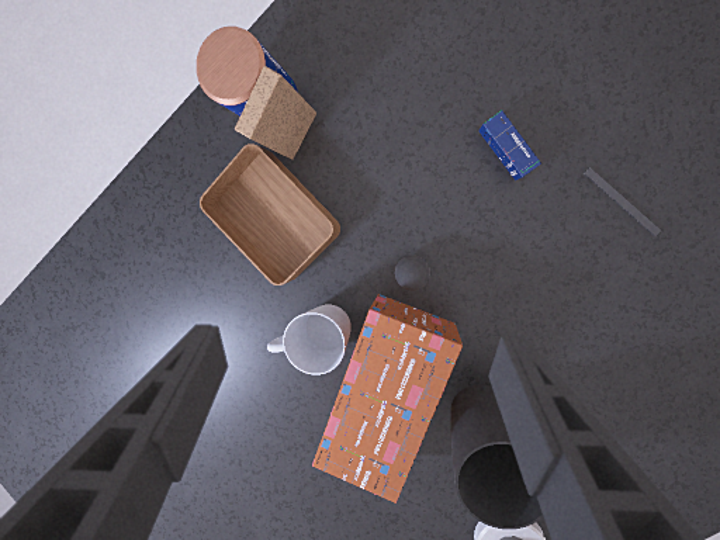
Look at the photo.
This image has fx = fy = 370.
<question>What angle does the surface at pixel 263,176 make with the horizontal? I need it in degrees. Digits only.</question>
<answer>0</answer>
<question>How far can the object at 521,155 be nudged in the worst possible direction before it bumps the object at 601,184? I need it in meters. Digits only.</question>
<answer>0.055</answer>
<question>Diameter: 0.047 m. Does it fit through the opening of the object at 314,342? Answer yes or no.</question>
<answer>Yes.</answer>
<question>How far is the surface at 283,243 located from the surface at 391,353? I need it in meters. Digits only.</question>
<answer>0.207</answer>
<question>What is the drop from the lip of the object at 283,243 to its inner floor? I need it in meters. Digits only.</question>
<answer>0.039</answer>
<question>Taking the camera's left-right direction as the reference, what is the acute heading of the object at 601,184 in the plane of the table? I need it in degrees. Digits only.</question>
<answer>42</answer>
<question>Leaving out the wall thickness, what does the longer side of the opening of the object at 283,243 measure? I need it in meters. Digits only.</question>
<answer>0.146</answer>
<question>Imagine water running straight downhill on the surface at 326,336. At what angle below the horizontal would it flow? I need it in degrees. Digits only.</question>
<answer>0</answer>
